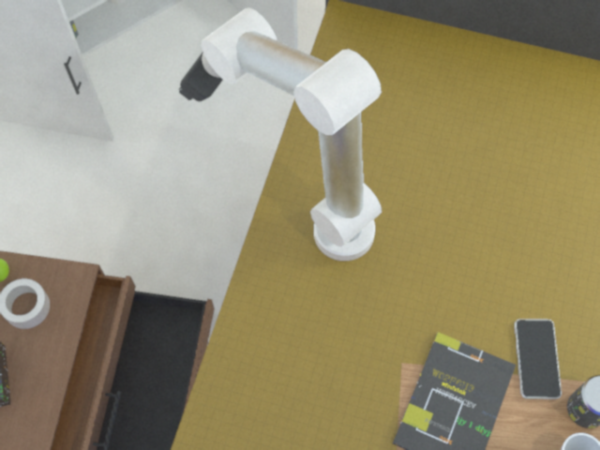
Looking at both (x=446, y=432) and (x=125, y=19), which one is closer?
(x=446, y=432)

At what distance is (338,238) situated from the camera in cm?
171.5

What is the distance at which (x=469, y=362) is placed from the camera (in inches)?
67.29

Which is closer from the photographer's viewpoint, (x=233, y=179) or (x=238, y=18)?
(x=238, y=18)

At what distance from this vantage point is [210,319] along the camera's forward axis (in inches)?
90.54

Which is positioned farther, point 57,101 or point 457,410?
point 57,101

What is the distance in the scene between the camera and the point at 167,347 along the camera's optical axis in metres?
2.302

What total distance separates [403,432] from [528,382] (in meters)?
0.258

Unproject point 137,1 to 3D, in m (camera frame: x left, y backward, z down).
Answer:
(0.556, -3.083, -0.765)

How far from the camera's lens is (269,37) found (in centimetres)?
157.8

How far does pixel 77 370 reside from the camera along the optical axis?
2189 mm

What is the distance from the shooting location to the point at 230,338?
1745 millimetres

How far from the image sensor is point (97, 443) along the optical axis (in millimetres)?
2076

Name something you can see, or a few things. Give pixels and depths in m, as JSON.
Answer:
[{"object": "book", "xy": [455, 398], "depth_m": 1.680}]

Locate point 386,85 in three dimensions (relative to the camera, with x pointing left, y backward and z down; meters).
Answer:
(-0.191, -1.986, -0.307)

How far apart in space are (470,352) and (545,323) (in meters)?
0.160

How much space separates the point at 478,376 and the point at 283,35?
5.166ft

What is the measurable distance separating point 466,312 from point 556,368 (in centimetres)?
19.8
